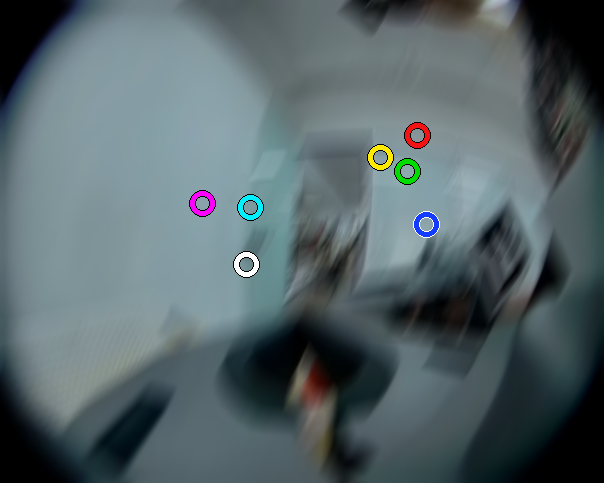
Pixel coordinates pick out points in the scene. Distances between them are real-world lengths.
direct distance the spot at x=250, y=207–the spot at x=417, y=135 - 2.17 meters
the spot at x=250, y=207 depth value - 1.06 meters
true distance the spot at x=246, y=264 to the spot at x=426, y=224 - 1.89 meters
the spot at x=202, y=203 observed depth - 0.73 meters
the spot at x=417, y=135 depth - 1.26 meters
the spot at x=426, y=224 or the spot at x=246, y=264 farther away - the spot at x=426, y=224
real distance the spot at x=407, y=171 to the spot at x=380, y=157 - 0.37 meters
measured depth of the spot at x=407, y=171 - 1.34 meters
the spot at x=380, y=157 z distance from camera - 1.44 meters
